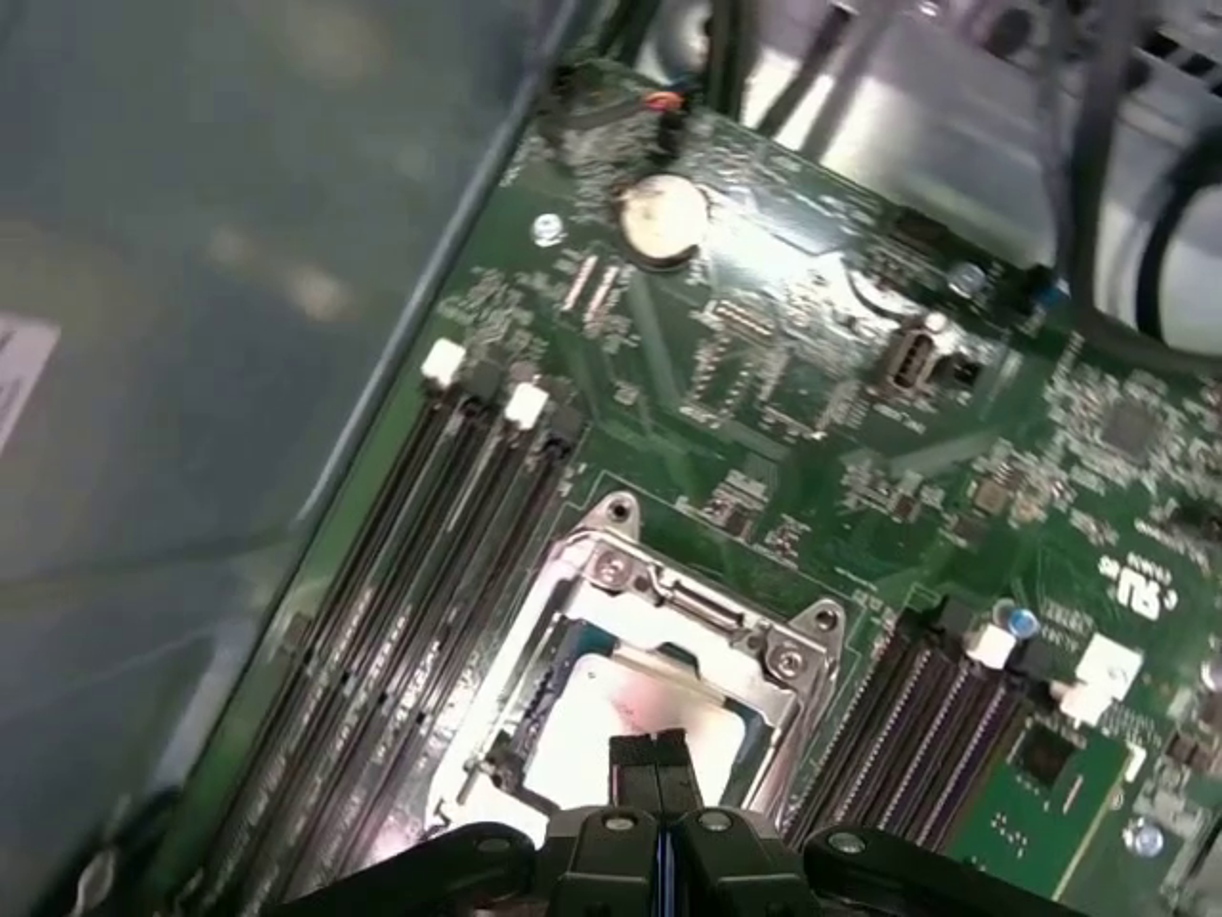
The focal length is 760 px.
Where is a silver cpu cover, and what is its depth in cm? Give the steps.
Position in the image: (621, 644)
Opposite edges: (501, 647), (787, 792)
Size in the image = √((787 − 501)² + (792 − 647)²) = 321 px
Real size ≈ 7.6 cm
Distance = focal length × real size / size in the image = 760 × 7.6 / 321 = 18.0 cm
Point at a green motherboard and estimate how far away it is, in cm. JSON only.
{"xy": [842, 405], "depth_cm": 18.1}
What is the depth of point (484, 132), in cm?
16.7
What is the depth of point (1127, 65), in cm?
11.9
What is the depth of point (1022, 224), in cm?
19.4
